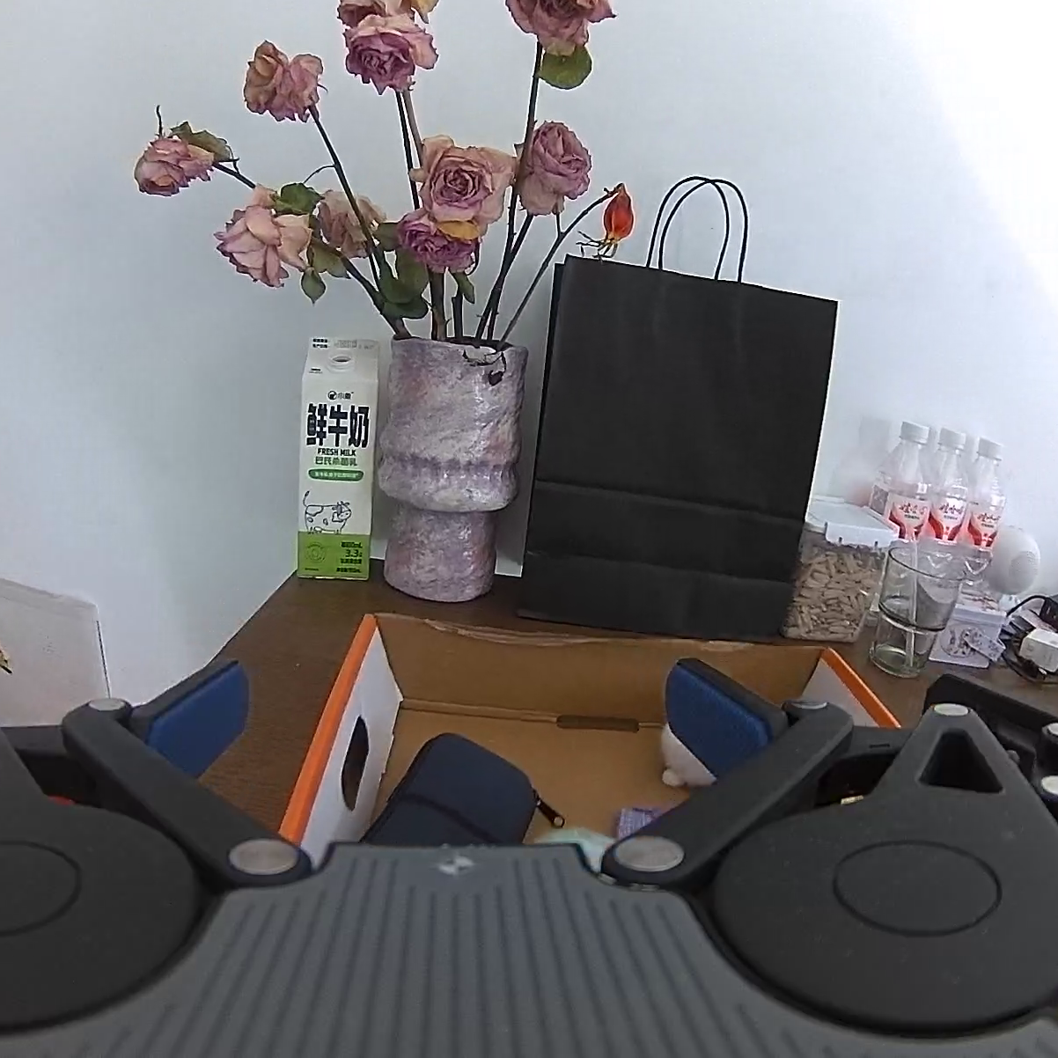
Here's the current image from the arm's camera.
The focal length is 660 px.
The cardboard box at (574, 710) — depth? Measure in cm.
The cardboard box at (574, 710) sits 43.3cm from the camera.

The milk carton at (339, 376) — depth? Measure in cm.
The milk carton at (339, 376) sits 58.9cm from the camera.

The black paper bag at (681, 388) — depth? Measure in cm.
The black paper bag at (681, 388) sits 53.9cm from the camera.

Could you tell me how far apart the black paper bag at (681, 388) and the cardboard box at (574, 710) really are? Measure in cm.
The distance from the black paper bag at (681, 388) to the cardboard box at (574, 710) is 28.7cm.

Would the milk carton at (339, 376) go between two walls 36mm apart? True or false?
false

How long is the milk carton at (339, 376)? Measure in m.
In real life, the milk carton at (339, 376) is about 0.229m long.

